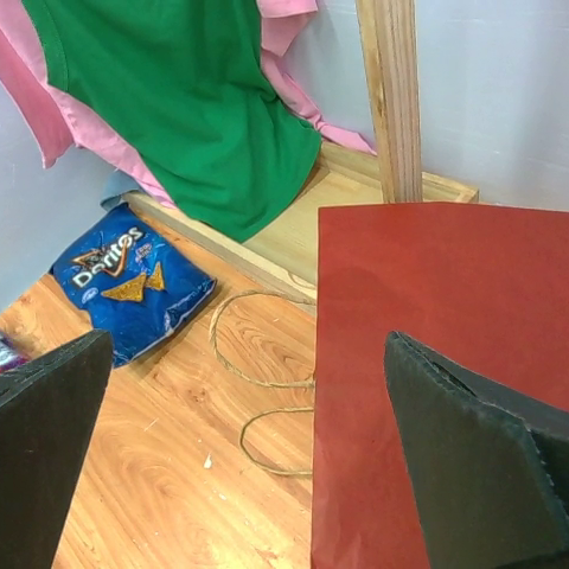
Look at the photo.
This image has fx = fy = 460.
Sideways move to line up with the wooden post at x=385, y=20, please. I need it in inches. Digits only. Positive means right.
3.6
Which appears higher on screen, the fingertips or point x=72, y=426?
the fingertips
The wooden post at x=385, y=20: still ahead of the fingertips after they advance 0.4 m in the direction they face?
no
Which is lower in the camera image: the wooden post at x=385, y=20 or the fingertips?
the fingertips
